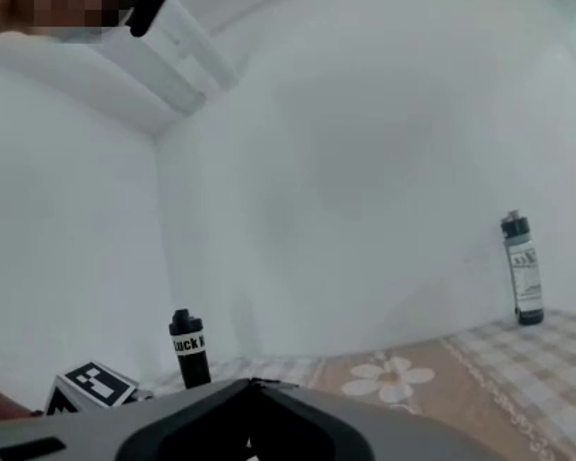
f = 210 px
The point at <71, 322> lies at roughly 14.7 inches from the camera.
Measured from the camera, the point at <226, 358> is 24.9 inches away.
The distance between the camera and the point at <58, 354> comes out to 11.8 inches.
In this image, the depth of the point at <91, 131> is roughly 24.8 inches.
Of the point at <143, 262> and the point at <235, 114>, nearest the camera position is the point at <143, 262>.
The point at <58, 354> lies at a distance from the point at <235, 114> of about 41.0 inches.
